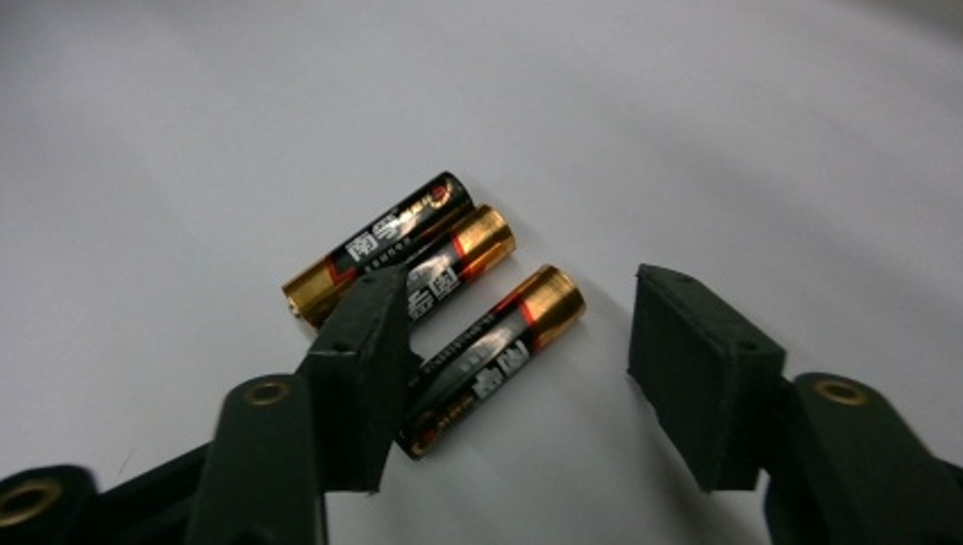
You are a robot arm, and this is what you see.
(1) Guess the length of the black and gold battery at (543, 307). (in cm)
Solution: 4.8cm
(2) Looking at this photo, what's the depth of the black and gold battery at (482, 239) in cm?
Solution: 11.4cm
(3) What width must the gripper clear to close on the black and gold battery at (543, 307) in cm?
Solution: 1.3cm
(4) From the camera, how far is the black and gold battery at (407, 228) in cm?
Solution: 11.7cm
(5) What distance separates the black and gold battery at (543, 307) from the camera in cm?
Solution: 10.8cm
